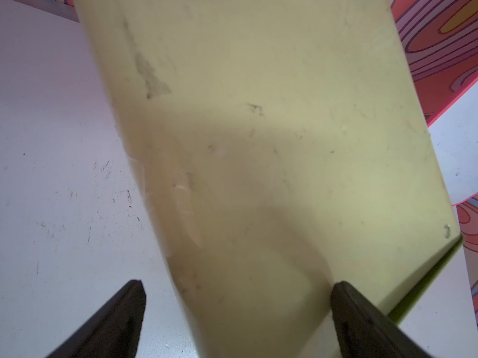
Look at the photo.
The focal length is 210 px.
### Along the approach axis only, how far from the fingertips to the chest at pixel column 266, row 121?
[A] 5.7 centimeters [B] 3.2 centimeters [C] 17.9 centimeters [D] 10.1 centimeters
[B]

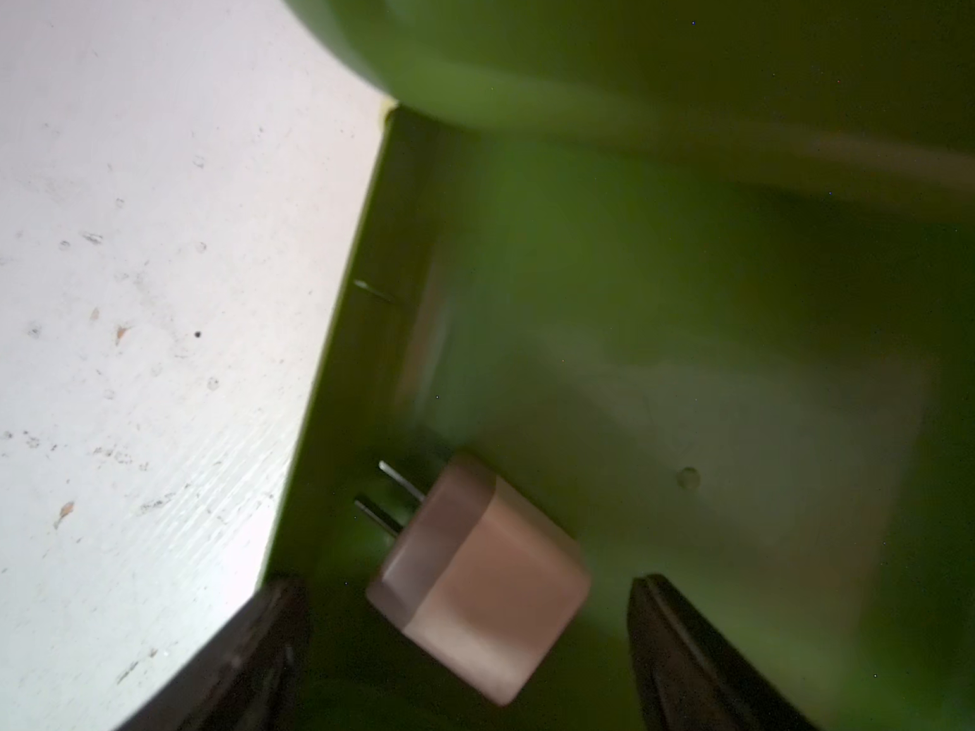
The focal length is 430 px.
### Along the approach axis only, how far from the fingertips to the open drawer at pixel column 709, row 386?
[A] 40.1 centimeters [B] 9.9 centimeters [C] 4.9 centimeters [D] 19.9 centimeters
[C]

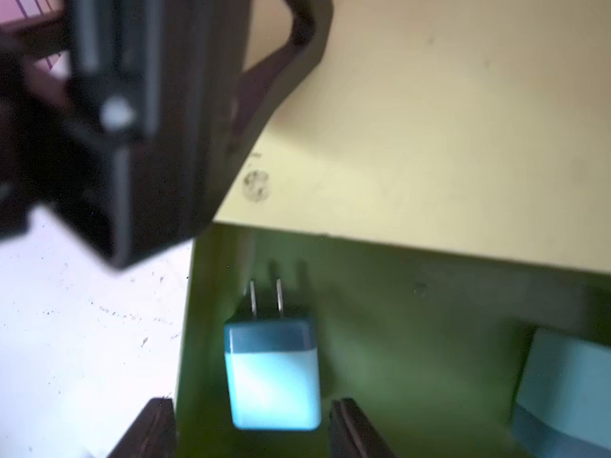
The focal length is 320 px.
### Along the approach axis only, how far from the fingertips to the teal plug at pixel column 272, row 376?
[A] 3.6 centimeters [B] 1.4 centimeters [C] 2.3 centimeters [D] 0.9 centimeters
[A]

